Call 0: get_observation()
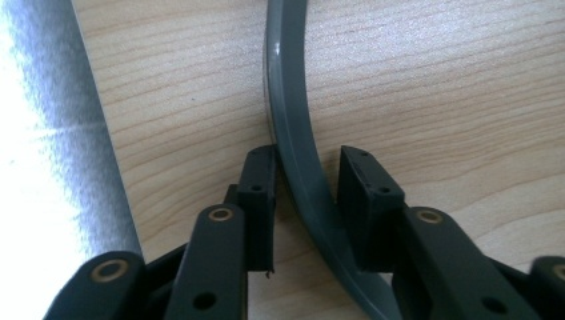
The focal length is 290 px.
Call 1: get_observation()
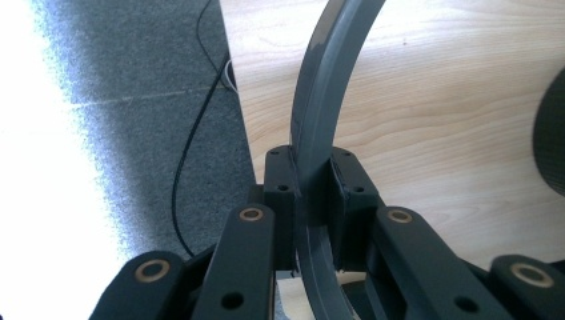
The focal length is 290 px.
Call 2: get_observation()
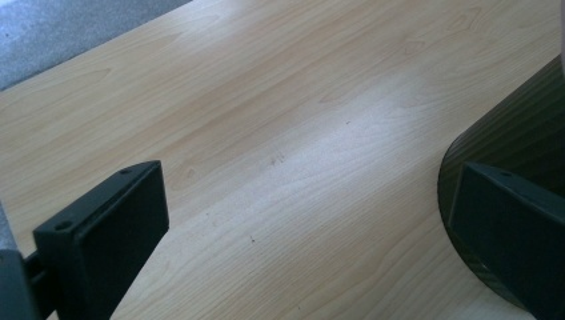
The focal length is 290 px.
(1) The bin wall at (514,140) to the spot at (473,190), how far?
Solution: 153 millimeters
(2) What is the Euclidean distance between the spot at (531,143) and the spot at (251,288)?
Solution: 235 millimeters
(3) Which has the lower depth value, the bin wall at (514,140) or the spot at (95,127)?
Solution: the bin wall at (514,140)
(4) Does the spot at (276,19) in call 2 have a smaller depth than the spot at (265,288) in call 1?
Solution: no
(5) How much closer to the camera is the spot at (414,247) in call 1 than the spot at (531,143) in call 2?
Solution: 118 millimeters
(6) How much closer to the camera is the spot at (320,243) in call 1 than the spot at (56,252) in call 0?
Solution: 25 millimeters
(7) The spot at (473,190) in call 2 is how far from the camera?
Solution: 83 millimeters
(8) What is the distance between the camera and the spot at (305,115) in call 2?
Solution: 313 millimeters
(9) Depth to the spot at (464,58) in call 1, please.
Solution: 315 millimeters
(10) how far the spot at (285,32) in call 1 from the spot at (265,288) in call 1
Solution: 282 millimeters
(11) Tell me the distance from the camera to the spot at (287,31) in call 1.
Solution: 290 millimeters
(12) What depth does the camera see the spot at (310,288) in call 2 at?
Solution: 257 millimeters
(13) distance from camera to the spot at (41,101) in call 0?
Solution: 112 millimeters
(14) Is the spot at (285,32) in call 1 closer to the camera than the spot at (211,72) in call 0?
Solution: no
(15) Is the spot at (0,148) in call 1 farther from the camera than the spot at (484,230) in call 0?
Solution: yes
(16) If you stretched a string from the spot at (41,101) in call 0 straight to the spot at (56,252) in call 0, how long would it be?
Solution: 63 millimeters
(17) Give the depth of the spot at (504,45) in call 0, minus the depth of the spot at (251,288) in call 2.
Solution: -150 millimeters
